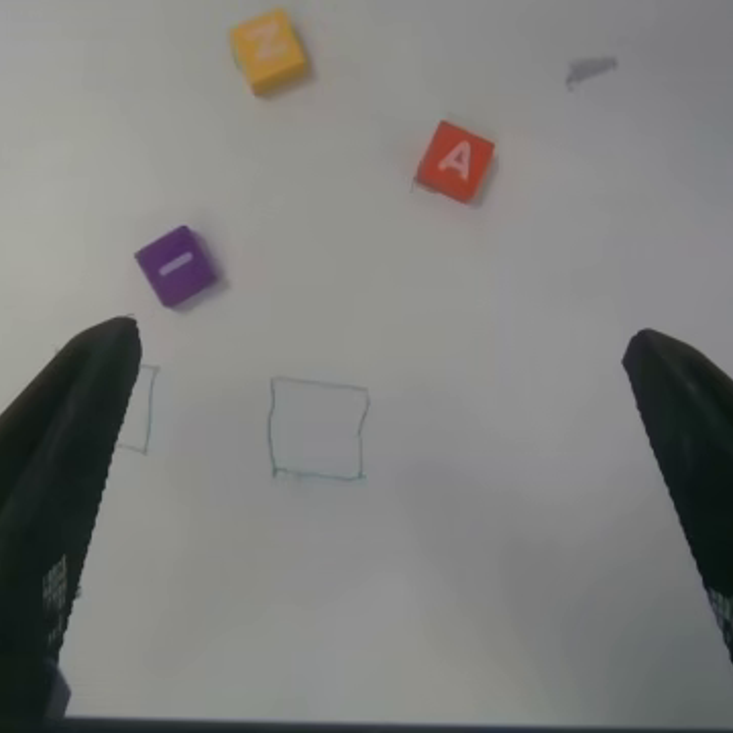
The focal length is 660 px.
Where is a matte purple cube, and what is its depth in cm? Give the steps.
Location: (176, 263)
Endpoints: (161, 237), (192, 294)
Apparent size = √((192 - 161)² + (294 - 237)²) = 65 px
Real size ≈ 3.1 cm
Depth = focal length · real size / apparent size = 660 · 3.1 / 65 = 31.5 cm
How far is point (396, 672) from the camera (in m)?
0.343
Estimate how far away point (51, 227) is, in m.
0.335
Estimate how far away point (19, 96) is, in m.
0.334
